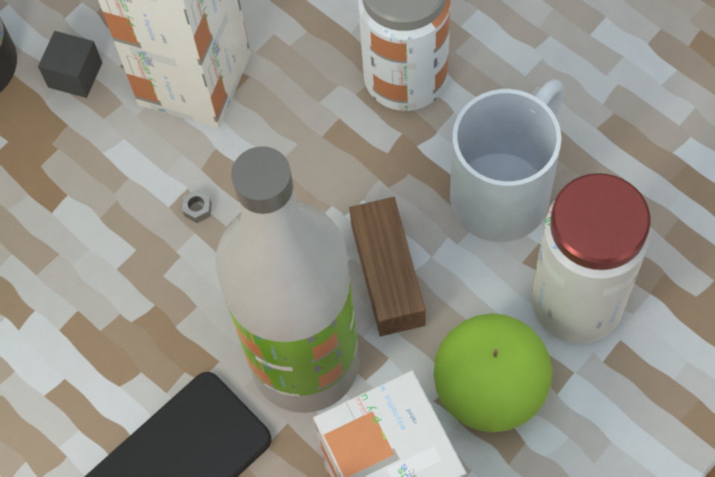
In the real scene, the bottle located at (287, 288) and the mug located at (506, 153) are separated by 0.307 meters, point to point.
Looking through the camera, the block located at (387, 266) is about 0.994 meters away.
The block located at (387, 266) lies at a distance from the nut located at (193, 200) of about 0.158 meters.
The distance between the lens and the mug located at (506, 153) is 1.054 meters.
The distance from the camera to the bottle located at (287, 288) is 0.800 meters.
